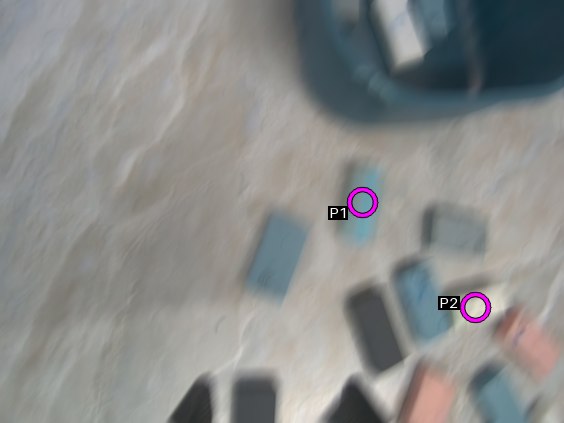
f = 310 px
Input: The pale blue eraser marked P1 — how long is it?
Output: 4 cm.
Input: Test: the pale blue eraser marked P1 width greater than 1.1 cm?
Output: Yes.
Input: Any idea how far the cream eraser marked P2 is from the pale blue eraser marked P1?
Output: 10 cm.
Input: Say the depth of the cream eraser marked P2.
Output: 21 cm.
